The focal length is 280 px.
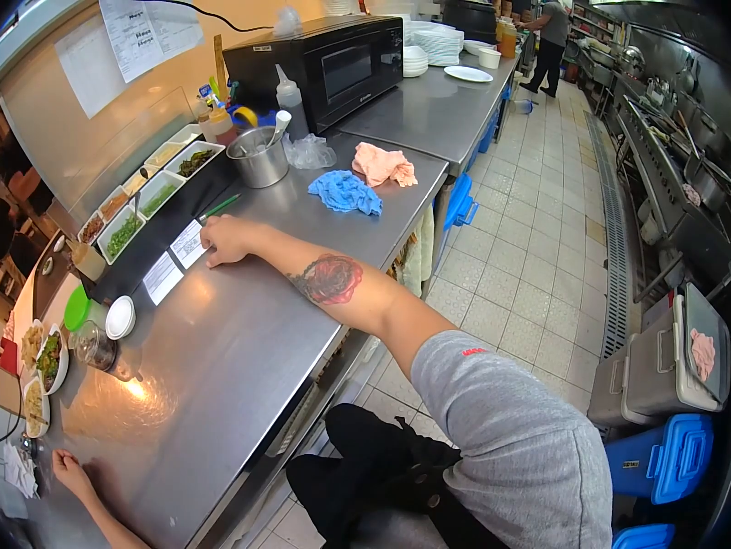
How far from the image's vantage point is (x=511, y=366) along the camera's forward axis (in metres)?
0.215

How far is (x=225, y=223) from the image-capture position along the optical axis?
38.6cm

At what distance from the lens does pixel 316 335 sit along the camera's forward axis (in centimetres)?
36.7

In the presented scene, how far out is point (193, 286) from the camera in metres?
0.420

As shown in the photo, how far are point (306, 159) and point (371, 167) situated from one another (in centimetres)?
14.3

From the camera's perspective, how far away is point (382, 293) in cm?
32.5

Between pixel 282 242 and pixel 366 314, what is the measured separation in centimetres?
14.7

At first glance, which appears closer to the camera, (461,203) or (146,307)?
(146,307)

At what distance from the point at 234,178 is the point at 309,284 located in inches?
15.42

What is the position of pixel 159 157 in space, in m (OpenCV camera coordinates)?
(-0.531, -0.303, 0.539)

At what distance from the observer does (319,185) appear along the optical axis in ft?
1.606

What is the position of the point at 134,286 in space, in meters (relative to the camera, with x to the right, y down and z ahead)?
(-0.456, 0.024, 0.420)

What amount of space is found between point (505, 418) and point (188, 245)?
56.0cm

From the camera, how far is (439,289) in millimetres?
1318

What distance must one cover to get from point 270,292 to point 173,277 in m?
0.209

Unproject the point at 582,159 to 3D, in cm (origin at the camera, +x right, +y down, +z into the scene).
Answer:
(196.4, -103.1, 182.4)

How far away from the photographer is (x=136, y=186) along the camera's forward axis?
49.8 cm

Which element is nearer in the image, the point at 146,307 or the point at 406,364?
the point at 406,364

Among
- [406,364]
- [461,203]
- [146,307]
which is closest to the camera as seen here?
[406,364]

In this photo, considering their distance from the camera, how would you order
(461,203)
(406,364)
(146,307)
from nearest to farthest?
(406,364) → (146,307) → (461,203)

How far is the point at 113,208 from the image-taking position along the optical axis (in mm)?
475

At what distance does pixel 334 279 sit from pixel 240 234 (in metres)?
0.156
